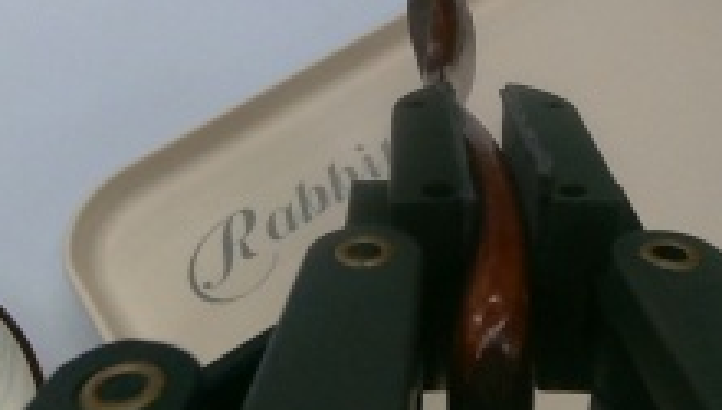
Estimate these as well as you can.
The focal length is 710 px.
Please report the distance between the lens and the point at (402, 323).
Roughly 6.8 cm.

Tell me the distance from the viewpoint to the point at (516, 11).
Roughly 30.4 cm.

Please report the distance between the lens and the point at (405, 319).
Roughly 6.8 cm.

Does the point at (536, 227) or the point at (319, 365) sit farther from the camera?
The point at (536, 227).

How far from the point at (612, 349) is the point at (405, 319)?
Roughly 2.7 cm.

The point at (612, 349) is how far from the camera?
Roughly 8.0 cm.

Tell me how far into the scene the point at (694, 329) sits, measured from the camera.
Roughly 6.3 cm.

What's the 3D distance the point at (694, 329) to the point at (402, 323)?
Roughly 2.7 cm.

